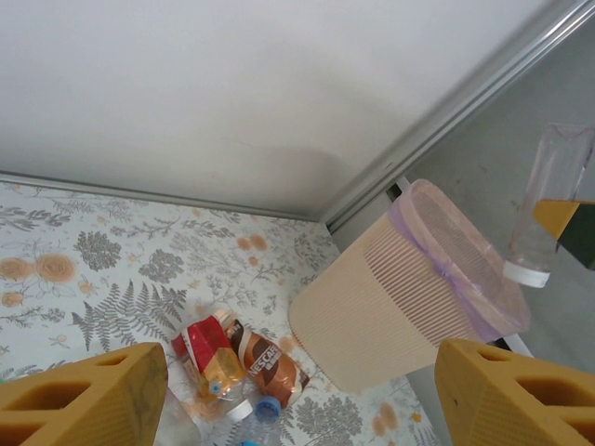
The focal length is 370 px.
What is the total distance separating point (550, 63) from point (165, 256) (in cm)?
82.0

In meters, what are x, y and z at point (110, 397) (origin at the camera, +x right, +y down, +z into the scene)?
(-0.035, 0.033, 0.068)

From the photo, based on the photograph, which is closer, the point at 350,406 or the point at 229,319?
the point at 229,319

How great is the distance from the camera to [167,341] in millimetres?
475

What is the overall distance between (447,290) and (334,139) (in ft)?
1.387

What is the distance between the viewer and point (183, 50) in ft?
1.589

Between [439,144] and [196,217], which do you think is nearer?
[196,217]

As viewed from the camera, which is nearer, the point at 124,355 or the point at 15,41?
the point at 124,355

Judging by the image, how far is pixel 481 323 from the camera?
0.469 metres

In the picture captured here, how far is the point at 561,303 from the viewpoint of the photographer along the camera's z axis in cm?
69.2

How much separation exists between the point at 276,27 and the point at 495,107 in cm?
54.3

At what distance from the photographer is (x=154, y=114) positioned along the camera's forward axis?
0.546 metres

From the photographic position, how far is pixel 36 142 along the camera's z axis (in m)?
0.504

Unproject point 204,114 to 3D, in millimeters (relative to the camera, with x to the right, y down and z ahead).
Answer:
(-143, -174, 586)

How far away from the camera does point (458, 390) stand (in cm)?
8.2

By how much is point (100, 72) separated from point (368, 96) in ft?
1.529

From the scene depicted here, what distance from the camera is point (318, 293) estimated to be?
611 mm
